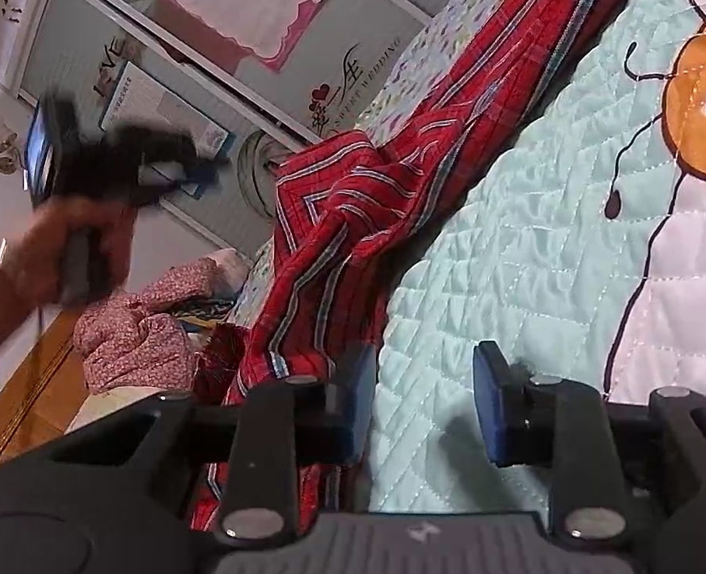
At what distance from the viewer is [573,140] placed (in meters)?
0.17

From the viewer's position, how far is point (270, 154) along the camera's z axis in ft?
7.64

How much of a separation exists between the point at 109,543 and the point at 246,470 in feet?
0.08

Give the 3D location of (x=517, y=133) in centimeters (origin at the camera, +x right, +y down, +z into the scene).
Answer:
(6.8, -6.4, 22.8)

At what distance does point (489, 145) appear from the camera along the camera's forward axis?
0.770 feet

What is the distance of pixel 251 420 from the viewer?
0.09 metres

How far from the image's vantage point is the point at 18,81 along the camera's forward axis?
2.35 m

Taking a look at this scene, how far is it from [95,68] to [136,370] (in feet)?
5.22

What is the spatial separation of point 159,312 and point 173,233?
1196mm

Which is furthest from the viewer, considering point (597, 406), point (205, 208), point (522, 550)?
point (205, 208)

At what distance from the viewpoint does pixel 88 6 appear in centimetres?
207.5

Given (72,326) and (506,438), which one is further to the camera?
(72,326)

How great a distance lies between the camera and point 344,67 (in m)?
2.04

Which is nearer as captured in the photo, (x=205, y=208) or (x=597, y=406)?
(x=597, y=406)

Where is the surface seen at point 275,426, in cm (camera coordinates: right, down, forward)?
(-1.2, 2.1, 8.6)

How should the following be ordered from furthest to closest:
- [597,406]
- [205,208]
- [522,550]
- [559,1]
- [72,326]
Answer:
[205,208], [72,326], [559,1], [597,406], [522,550]

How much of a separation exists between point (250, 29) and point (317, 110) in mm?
415

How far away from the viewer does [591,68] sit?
0.621 feet

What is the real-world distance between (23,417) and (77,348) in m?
0.35

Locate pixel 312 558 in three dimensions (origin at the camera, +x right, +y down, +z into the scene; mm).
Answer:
(-5, 28, 55)

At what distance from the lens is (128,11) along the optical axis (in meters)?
2.06

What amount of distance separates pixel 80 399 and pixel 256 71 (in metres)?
1.36

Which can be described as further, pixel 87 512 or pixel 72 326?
pixel 72 326
